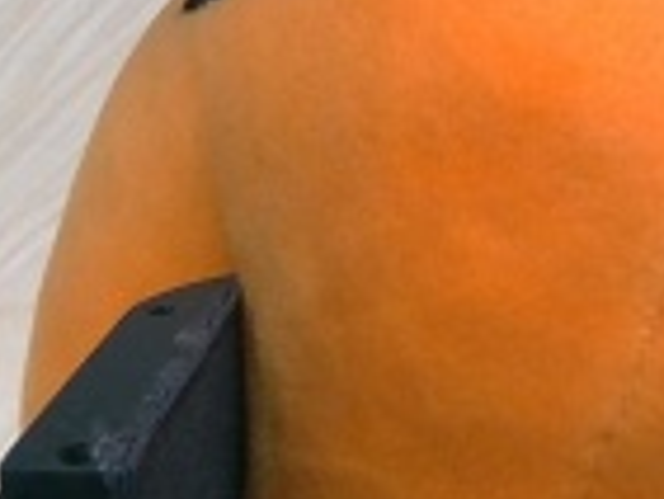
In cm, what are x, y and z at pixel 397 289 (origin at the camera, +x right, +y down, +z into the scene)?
(0.5, 0.3, 7.6)

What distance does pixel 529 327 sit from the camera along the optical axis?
0.239ft

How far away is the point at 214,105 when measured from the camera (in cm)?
9.1

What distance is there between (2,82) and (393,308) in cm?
23.2

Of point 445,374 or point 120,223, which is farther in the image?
point 120,223

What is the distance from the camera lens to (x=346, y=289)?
0.260ft

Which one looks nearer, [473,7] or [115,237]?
[473,7]

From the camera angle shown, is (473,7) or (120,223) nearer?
(473,7)

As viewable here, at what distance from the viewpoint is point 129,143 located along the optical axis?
10.2cm

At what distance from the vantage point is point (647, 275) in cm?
7.0

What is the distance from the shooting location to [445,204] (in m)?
0.07

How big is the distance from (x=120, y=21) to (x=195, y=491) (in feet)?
0.80

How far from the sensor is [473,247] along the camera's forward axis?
7.4 centimetres

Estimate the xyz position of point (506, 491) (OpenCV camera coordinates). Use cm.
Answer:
(1.3, 1.8, 7.5)

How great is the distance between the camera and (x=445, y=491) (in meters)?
0.08

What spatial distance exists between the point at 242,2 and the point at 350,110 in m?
0.02
